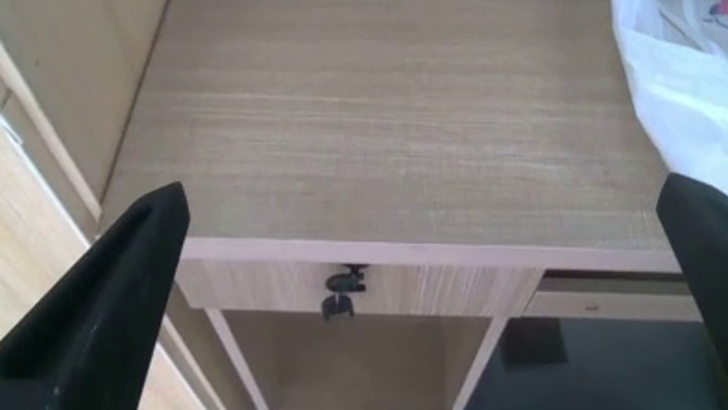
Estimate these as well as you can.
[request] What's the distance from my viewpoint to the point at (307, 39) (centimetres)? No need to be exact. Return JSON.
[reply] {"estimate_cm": 51}
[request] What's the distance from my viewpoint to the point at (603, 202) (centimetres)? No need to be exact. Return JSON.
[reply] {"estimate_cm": 42}
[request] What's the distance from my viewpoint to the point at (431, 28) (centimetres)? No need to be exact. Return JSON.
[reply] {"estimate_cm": 52}
